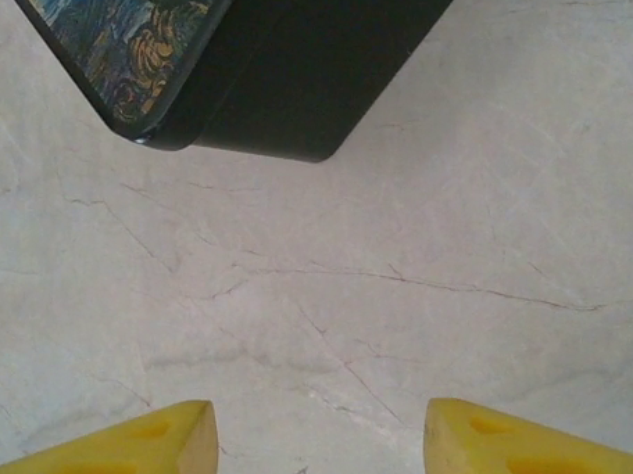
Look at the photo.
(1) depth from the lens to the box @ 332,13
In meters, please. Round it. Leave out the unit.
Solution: 0.14
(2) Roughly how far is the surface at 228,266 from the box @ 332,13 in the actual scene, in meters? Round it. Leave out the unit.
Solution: 0.12
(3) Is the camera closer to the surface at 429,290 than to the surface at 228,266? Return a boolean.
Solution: true
